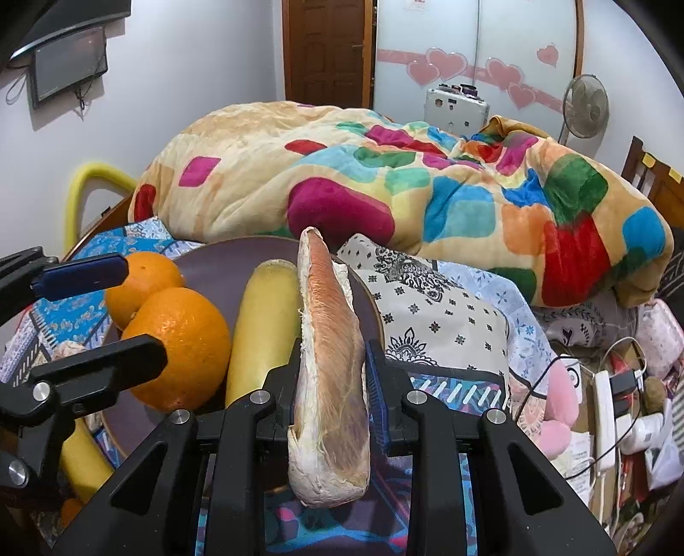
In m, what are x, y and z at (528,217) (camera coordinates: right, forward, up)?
(0.315, 0.334, 0.108)

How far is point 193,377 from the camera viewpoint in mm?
95

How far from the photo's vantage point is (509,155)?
52.0cm

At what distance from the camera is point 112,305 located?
12.8cm

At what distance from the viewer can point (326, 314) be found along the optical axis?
9.5 centimetres

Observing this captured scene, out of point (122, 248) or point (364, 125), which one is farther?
point (364, 125)

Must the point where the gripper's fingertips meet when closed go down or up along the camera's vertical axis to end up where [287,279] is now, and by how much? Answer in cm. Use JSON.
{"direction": "up", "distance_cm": 3.9}

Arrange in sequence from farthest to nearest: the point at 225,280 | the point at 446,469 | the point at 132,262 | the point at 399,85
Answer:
the point at 399,85 > the point at 225,280 > the point at 132,262 > the point at 446,469

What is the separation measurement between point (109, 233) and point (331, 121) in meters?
0.641

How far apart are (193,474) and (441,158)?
0.643m

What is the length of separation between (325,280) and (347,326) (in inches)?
0.81

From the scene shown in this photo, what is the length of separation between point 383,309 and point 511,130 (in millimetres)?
876

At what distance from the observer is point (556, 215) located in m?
0.351

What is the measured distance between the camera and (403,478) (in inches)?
4.08

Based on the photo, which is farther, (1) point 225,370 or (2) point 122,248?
(2) point 122,248

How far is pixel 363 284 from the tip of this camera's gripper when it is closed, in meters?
0.060

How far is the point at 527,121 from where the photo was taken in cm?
119.0

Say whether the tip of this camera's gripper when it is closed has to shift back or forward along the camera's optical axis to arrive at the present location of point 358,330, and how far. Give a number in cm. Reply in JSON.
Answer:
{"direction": "back", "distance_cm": 2.1}

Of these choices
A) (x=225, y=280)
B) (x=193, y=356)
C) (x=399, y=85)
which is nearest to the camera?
(x=193, y=356)

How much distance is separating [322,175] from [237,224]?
15.0 centimetres

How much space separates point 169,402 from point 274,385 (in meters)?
0.056

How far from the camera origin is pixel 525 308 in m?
0.293

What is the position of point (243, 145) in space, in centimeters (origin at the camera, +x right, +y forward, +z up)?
(-19.9, 50.1, 30.4)

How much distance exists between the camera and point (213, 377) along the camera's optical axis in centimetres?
10.5

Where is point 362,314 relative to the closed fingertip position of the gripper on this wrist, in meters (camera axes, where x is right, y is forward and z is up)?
(0.016, 0.027, 0.018)

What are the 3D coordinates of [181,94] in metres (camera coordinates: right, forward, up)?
(-0.940, 1.114, 1.170)

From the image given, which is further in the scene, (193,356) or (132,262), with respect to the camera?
(132,262)
